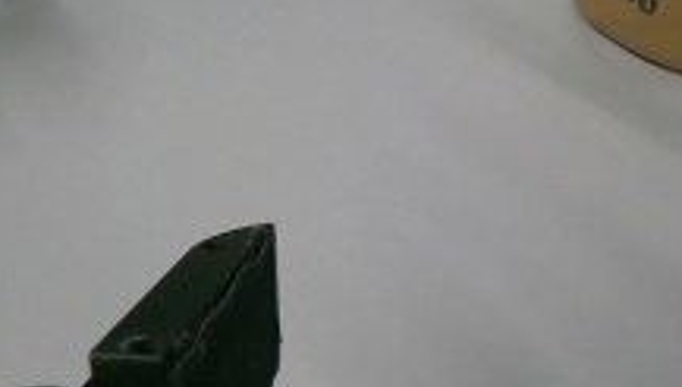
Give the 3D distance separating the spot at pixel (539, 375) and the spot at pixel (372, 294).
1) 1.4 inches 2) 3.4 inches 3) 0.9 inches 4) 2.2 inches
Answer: 4
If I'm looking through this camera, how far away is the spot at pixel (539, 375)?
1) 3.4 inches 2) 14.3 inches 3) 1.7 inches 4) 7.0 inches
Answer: 4
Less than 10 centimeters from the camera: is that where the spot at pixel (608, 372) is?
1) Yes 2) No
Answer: 2
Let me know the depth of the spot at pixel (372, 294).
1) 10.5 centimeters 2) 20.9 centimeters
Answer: 2
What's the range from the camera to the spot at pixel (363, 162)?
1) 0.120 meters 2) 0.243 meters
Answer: 2
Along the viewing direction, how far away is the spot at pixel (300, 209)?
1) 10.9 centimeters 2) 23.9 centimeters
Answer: 2
